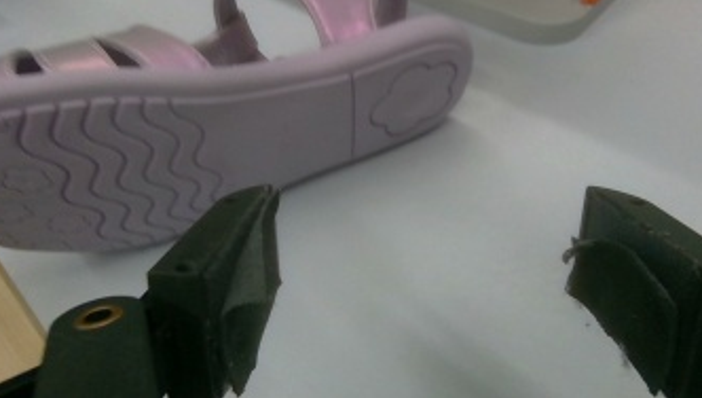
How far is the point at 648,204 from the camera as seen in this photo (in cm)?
8.3

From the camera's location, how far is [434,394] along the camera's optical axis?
13.5 centimetres

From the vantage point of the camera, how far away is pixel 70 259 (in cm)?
17.8

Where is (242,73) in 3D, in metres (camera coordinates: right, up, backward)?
(-0.032, 0.037, -0.138)

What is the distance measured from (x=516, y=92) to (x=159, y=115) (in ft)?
0.511

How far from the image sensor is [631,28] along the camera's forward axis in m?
0.232

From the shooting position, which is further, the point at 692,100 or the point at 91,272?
the point at 692,100

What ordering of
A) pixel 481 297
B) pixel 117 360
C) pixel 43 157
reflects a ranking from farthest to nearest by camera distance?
pixel 481 297
pixel 43 157
pixel 117 360

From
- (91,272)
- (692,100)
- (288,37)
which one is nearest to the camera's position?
(91,272)

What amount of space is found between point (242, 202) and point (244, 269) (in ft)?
0.052

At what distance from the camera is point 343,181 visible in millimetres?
188

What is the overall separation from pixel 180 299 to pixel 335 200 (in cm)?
11.8

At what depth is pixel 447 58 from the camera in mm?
166

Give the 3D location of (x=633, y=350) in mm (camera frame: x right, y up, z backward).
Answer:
(51, -27, -80)

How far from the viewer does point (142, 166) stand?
5.64 inches

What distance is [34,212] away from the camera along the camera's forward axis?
14.3 centimetres

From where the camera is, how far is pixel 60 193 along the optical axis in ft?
0.460

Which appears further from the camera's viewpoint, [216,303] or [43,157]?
[43,157]

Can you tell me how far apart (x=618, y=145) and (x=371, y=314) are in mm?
126

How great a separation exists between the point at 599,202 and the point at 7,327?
7.92 inches

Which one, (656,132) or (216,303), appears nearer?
(216,303)

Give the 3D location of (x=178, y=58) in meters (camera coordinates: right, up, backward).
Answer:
(-0.049, 0.040, -0.133)

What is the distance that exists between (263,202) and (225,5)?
120 millimetres
